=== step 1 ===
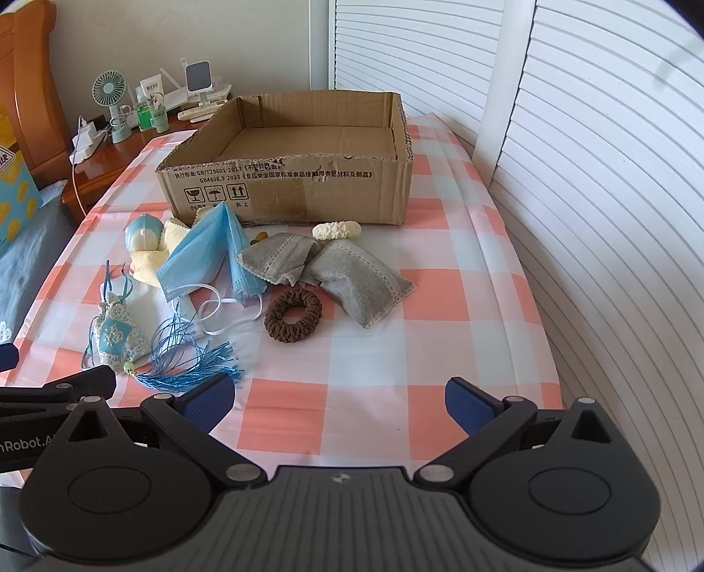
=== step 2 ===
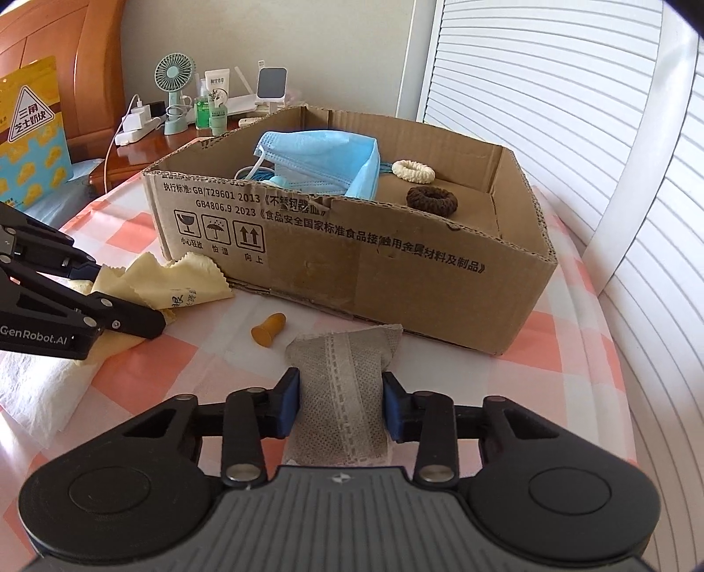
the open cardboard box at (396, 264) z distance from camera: 16.4 cm
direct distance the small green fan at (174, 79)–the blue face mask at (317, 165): 65.5 cm
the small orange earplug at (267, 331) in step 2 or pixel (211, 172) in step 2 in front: The small orange earplug at (267, 331) in step 2
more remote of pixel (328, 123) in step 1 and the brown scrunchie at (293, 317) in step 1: Pixel (328, 123) in step 1
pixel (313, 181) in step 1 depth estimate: 28.5 cm
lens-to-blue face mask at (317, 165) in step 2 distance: 25.5 cm
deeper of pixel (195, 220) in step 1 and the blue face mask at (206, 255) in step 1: Pixel (195, 220) in step 1
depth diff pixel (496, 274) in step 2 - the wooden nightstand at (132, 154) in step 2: -42.2 cm
